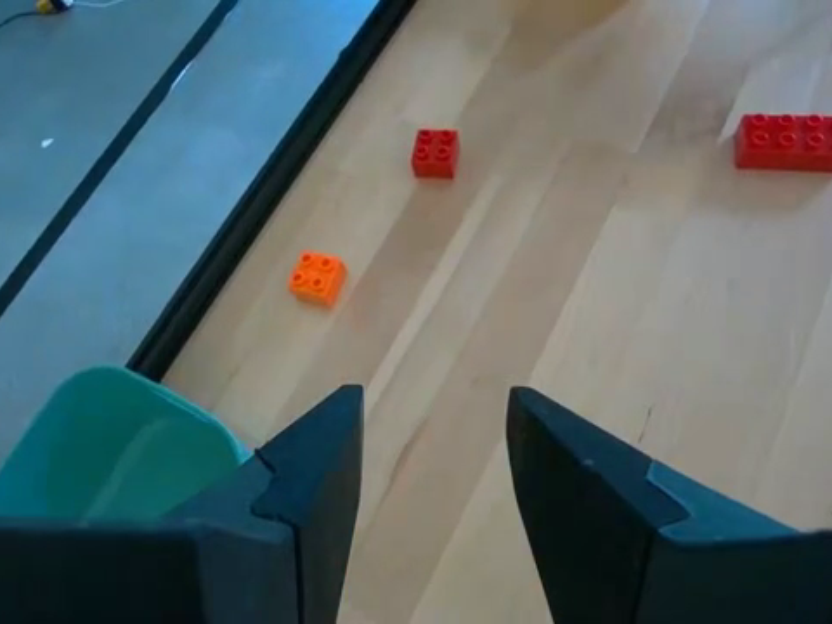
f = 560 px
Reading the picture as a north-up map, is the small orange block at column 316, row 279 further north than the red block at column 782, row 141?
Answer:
No
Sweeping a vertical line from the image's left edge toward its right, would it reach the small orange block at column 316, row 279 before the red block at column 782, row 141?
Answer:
Yes
